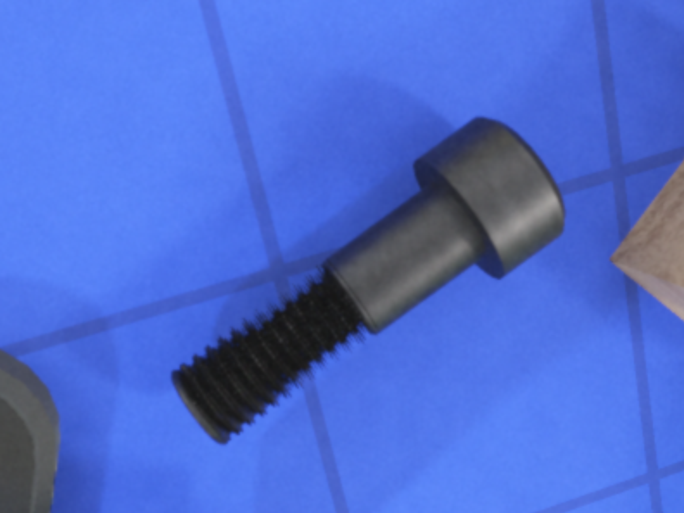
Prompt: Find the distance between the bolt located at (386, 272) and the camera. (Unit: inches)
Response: 3.1 inches

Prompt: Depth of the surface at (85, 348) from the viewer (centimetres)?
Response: 8.5 centimetres

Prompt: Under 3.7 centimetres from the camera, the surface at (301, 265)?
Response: no

